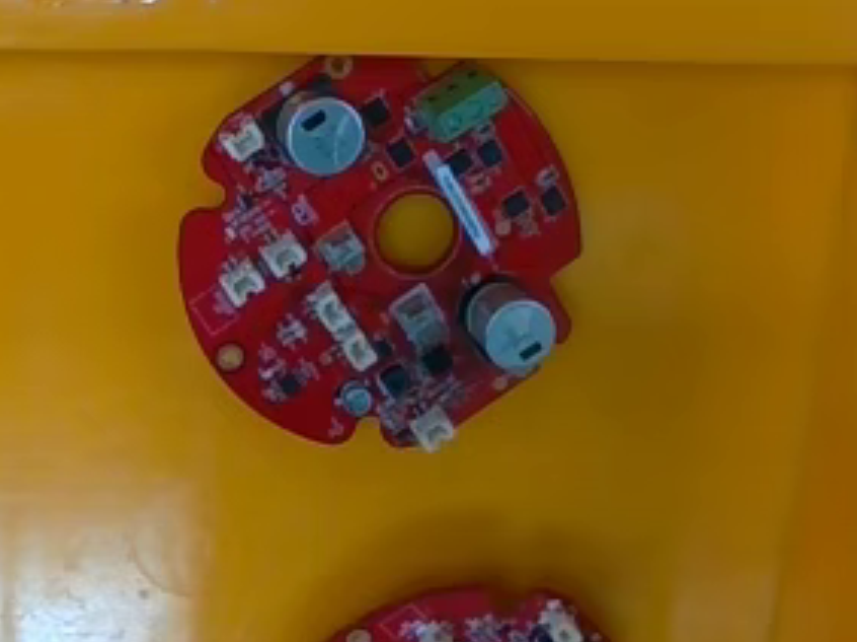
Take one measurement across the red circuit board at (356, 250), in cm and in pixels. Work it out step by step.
Real span ≈ 8.8 cm
Edge pixels: (180, 240), (565, 262)
Apparent span = √((565 - 180)² + (262 - 240)²) = 386 px
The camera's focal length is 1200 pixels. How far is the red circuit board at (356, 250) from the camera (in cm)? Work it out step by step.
Depth = focal length · real span / apparent span = 1200 · 8.8 / 386 = 27.4 cm
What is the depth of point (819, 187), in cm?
27.5
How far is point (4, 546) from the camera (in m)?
0.296
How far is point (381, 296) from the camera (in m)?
0.269
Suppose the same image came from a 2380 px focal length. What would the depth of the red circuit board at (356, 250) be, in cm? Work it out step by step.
Depth = focal length · real span / apparent span = 2380 · 8.8 / 386 = 54.3 cm
